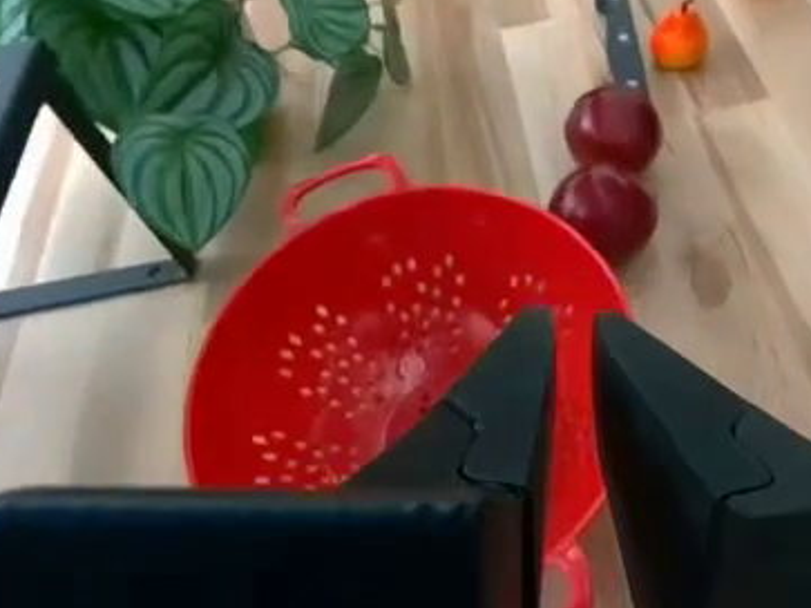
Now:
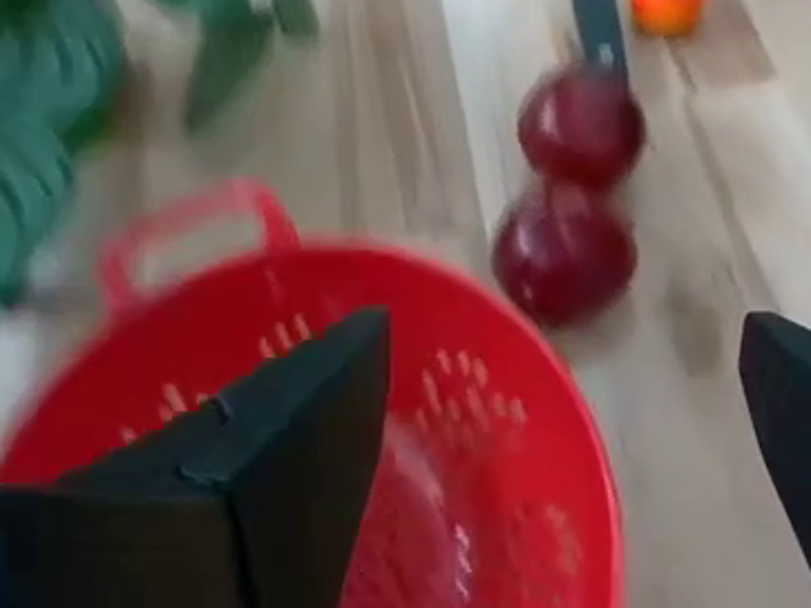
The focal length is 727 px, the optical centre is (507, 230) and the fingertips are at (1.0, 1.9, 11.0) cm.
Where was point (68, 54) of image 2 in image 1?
[249, 88]
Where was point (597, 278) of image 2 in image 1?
[628, 228]
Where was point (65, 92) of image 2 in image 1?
[246, 113]
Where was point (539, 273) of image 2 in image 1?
[582, 222]
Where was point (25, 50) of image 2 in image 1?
[222, 86]
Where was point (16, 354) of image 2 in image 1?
[194, 307]
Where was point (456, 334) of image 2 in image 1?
[528, 251]
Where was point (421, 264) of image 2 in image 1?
[504, 198]
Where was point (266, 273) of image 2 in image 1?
[396, 206]
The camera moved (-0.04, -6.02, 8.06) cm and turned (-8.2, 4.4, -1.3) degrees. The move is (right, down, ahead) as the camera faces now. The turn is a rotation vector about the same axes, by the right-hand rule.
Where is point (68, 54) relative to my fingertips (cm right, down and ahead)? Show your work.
In image 1: (249, 88)
Lens distortion: small
With the camera's turn undone = (249, 88) rotated by (8.2, -4.4, 1.3) degrees = (177, -37)
Shift in x = 177 - 68 = 109 px
Pixels from centre = 177 - 507 = -330 px
Depth = (focal length * move right - pixels from centre * move ahead) / shift = (727 * (-0.04) - (-330) * 8.06) / 109 = (-29.08 - (-2659.8)) / 109 = 2630.72 / 109 = 24.1 cm
Right of the camera ~ -14.7 cm
Down from the camera ~ -5.9 cm
Offset = (right, down, depth) - fingertips = (-14.7, -5.9, 24.1) - (1.0, 1.9, 11.0) = (-15.7, -7.8, 13.1) cm
Is that point where the fingertips would close? no
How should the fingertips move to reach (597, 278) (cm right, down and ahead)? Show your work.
In image 1: (628, 228)
Lens distortion: small
With the camera's turn undone = (628, 228) rotated by (8.2, -4.4, 1.3) degrees = (573, 126)
Shift in y = 126 - 278 = -152 px
Pixels from centre = 126 - 230 = -104 px
Depth = (focal length * move down - pixels from centre * move ahead) / shift = (727 * (-6.02) - (-104) * 8.06) / (-152) = (-4376.54 - (-838.24)) / (-152) = -3538.3 / (-152) = 23.3 cm
Right of the camera = (x - centre x) * depth / focal length = (597 - 507) * 23.3 / 727 = 2.9 cm
Down from the camera = (y - centre y) * depth / focal length = (278 - 230) * 23.3 / 727 = 1.5 cm
Offset = (right, down, depth) - fingertips = (2.9, 1.5, 23.3) - (1.0, 1.9, 11.0) = (1.9, -0.4, 12.3) cm
Is that point where the fingertips would close? no
